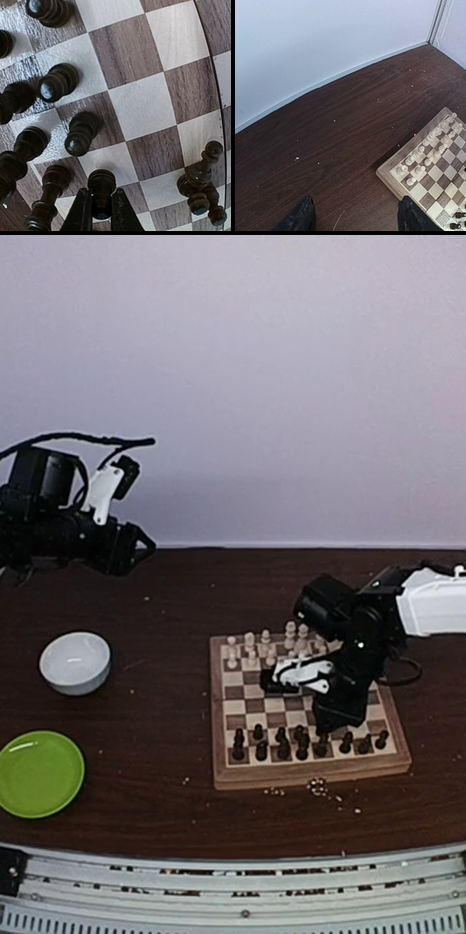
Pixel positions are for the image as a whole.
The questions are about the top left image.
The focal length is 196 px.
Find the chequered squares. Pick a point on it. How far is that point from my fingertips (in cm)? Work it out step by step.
Where the fingertips would meet: pixel (102, 195), depth ≈ 9.2 cm
Chequered squares: pixel (142, 104), depth ≈ 9.9 cm
Forward = object depth − fingertip depth = 9.9 − 9.2 = 0.7 cm
Right of the fingertips ≈ 2.1 cm
Down from the fingertips ≈ -4.8 cm
Total distance = √(forward² + right² + down²) = √(0.7² + 2.1² + (-4.8)²) = 5.3 cm
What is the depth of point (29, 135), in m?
0.098
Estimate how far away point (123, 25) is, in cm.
9.1
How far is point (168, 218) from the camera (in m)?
0.117
